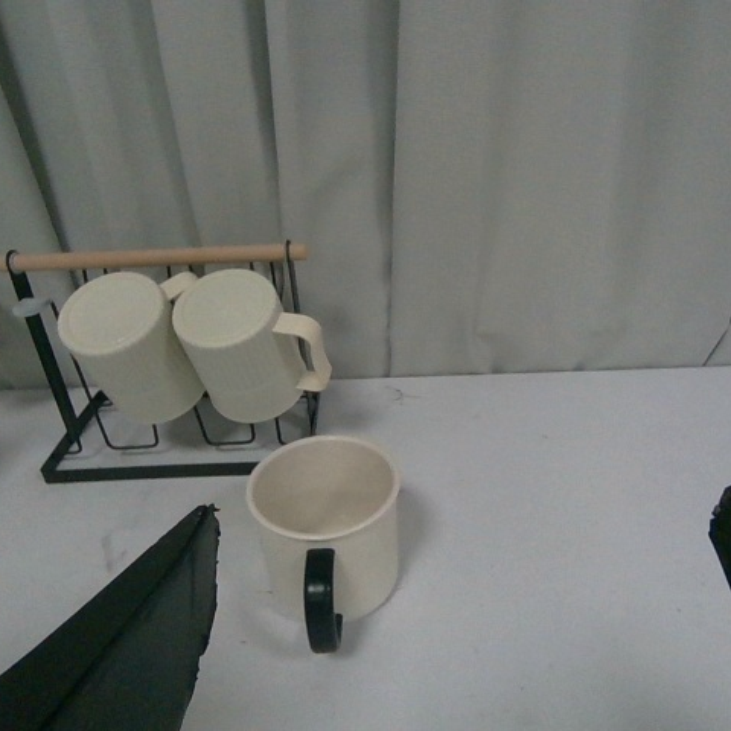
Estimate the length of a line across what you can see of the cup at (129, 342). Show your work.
Physical size ≈ 11.3 cm
Endpoints: (126, 271), (134, 419)
Size in pixels = √((134 - 126)² + (419 - 271)²) = 148 px
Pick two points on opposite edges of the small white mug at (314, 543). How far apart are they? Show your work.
Physical size ≈ 8.2 cm
Endpoints: (261, 543), (396, 543)
Size in pixels = 396 - 261 = 135 px
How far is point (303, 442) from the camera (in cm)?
40.4
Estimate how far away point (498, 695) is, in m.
0.340
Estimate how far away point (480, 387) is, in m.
0.617
